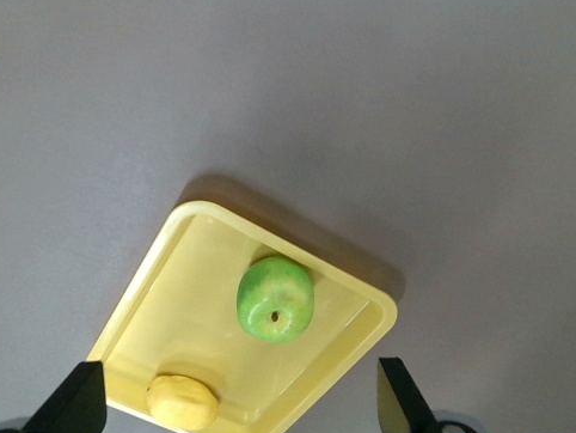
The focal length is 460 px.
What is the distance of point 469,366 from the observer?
58.6 centimetres

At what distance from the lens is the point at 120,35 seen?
1.242 ft

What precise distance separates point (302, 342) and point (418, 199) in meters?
0.23

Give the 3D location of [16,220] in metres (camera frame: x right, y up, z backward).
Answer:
(-0.287, -0.005, -0.477)

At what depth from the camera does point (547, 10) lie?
367 millimetres

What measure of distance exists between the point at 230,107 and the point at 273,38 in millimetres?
71

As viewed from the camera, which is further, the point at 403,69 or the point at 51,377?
the point at 51,377

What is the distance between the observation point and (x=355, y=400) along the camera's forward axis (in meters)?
0.62

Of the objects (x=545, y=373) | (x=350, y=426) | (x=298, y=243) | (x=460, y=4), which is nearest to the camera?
(x=460, y=4)

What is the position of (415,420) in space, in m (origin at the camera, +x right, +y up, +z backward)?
(0.031, -0.050, -0.117)

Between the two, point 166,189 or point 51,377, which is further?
point 51,377

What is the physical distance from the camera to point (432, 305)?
533 millimetres

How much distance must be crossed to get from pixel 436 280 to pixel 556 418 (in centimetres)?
30.5

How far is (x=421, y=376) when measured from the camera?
59.6 centimetres

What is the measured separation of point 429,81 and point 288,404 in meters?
0.43

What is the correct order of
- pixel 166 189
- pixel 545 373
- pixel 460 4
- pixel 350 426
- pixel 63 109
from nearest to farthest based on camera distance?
pixel 460 4 < pixel 63 109 < pixel 166 189 < pixel 545 373 < pixel 350 426

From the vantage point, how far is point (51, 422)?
0.374 ft

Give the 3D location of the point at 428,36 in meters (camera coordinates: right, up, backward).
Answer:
(0.116, 0.149, -0.379)

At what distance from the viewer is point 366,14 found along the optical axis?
370mm

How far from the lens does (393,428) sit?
134 millimetres

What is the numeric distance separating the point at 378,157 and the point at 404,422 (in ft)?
1.11

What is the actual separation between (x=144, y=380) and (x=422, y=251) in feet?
1.25

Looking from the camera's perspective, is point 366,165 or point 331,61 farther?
point 366,165
